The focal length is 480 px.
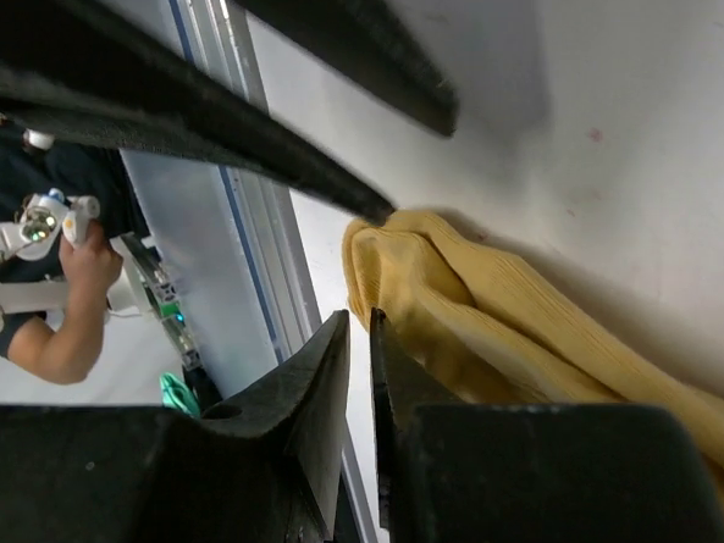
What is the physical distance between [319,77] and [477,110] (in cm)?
7.6

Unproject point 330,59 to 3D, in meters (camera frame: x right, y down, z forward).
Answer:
(-0.005, -0.030, 0.068)

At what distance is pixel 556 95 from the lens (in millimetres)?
94

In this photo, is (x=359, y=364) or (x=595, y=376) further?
(x=359, y=364)

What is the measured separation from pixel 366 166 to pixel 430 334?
0.06 m

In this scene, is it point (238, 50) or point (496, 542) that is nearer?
point (496, 542)

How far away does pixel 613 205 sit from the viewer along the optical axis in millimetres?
92

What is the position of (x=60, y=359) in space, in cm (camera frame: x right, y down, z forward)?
(-57.2, 16.7, 92.2)

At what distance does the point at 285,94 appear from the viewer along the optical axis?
0.640ft

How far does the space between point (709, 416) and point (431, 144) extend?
88 millimetres

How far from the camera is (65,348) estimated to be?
922mm

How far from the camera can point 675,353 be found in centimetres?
9.2

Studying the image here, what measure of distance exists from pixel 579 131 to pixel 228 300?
0.38 metres

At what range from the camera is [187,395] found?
74.1 centimetres

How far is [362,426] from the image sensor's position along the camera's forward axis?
0.26 m

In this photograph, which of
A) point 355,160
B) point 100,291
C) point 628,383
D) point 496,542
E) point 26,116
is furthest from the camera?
point 100,291

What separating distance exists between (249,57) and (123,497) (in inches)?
8.31

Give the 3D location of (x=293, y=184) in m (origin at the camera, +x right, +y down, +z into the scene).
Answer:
(-0.011, -0.013, 0.074)

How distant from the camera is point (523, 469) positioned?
0.102ft

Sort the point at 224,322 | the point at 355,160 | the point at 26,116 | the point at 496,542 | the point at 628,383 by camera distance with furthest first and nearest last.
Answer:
the point at 224,322 > the point at 355,160 > the point at 628,383 > the point at 26,116 > the point at 496,542

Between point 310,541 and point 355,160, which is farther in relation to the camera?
point 355,160

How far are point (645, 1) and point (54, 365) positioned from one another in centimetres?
107.6

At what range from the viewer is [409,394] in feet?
0.28
